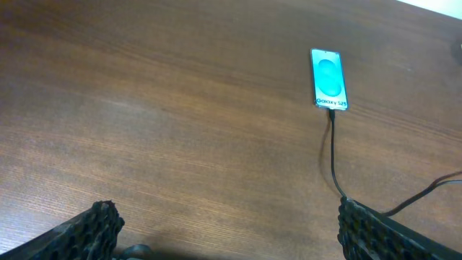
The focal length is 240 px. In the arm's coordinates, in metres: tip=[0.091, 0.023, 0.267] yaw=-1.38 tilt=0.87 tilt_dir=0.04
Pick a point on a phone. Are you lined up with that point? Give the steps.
Phone: at (330, 100)
Spot straight below the gripper: (197, 224)
Error right in the image ≈ 0.252 m
Error up in the image ≈ 0.239 m
Image right, in the arm's axes = (cos(yaw), sin(yaw)) = (cos(-1.38), sin(-1.38)) = (0.190, -0.982)
Image up, in the arm's axes = (-sin(yaw), cos(yaw)) = (0.982, 0.190)
Move = error right · image right + error up · image up = 0.252 · (0.190, -0.982) + 0.239 · (0.982, 0.190) = (0.283, -0.202) m
Goal = tip + move = (0.091, 0.023) + (0.283, -0.202) = (0.374, -0.179) m
Length of the move = √(0.283² + (-0.202)²) = 0.348 m
Lined up (within 0.02 m)? 0.348 ≥ 0.02, so no
